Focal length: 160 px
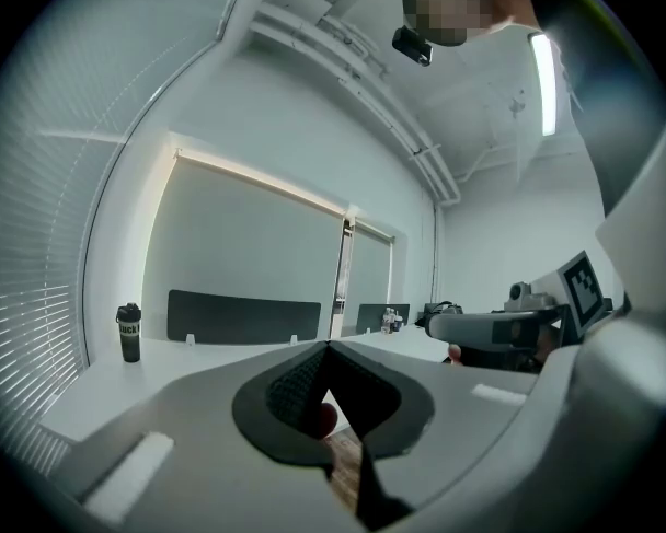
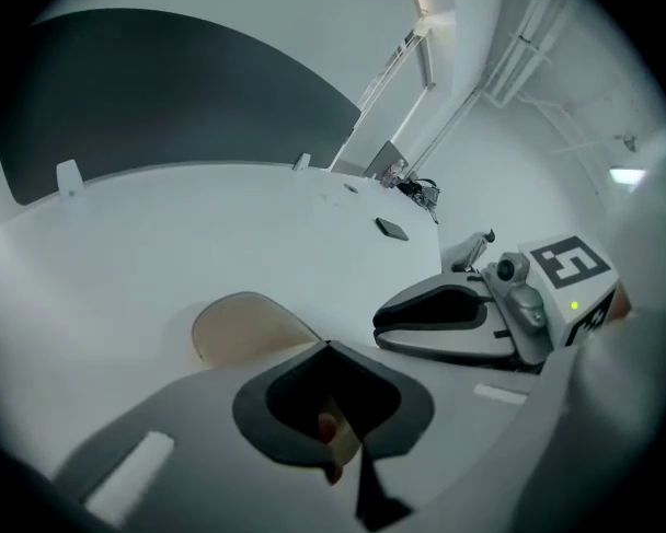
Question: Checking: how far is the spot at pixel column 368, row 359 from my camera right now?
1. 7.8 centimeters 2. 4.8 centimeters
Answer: 1.

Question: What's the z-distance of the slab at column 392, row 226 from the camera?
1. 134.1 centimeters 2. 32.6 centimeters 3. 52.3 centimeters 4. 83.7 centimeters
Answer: 3.

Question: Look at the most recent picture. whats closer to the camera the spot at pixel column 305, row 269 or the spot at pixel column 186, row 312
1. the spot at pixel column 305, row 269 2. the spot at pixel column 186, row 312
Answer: 2.

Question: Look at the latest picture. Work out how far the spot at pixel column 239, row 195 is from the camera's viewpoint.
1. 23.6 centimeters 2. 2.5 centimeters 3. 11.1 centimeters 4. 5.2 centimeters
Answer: 1.

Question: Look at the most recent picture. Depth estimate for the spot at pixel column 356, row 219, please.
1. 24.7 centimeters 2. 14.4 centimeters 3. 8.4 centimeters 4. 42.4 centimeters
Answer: 4.

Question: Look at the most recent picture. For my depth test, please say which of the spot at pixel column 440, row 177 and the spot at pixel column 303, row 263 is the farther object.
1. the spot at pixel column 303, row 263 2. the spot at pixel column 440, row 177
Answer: 2.

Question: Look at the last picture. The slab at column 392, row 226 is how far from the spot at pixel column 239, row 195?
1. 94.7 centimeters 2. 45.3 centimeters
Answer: 2.

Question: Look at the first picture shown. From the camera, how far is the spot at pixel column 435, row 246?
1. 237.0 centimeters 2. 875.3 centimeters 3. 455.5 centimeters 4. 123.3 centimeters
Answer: 1.

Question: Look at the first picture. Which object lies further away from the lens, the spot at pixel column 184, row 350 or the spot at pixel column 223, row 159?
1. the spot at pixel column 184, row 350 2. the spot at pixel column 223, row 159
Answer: 2.

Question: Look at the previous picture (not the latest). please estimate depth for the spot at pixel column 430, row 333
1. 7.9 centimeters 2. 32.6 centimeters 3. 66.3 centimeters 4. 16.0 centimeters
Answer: 4.

